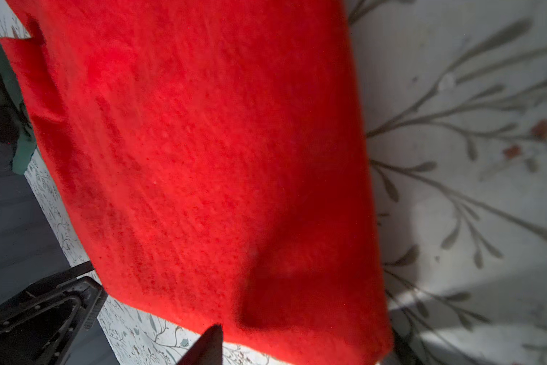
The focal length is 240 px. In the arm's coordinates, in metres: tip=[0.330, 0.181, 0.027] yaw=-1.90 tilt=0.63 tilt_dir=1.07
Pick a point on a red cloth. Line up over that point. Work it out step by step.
Red cloth: at (192, 95)
Spot straight below the gripper: (301, 338)
Offset right in the picture ≈ -0.039 m
Offset up in the picture ≈ 0.082 m
Picture right, in the arm's axes = (cos(yaw), sin(yaw)) = (cos(-1.90), sin(-1.90)) = (-0.323, -0.946)
Picture up, in the arm's axes = (-sin(yaw), cos(yaw)) = (0.946, -0.323)
Move = offset right * picture right + offset up * picture up = -0.039 * (-0.323, -0.946) + 0.082 * (0.946, -0.323) = (0.090, 0.010) m
Goal = tip + move = (0.330, 0.181) + (0.090, 0.010) = (0.420, 0.191) m
Distance to move = sqrt(0.090^2 + 0.010^2) = 0.091 m
Lined up before the move (within 0.02 m)? 0.091 >= 0.02, so no
